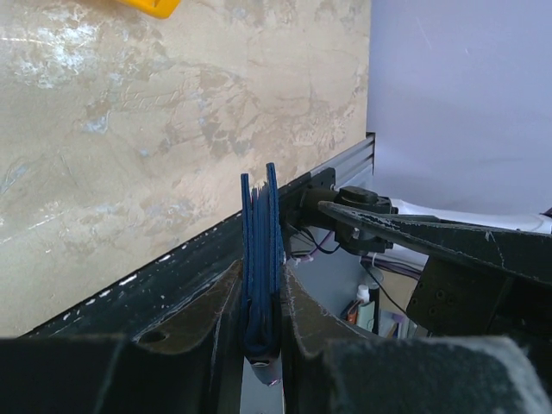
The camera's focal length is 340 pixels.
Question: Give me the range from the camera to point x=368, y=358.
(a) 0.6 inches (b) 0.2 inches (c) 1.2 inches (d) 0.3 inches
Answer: c

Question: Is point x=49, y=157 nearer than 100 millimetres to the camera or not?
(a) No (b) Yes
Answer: a

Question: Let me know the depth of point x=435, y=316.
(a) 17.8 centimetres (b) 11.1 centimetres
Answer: a

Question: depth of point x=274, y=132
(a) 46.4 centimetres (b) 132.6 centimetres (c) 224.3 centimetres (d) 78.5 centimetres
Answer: a

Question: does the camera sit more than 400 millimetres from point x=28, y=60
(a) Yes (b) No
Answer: b

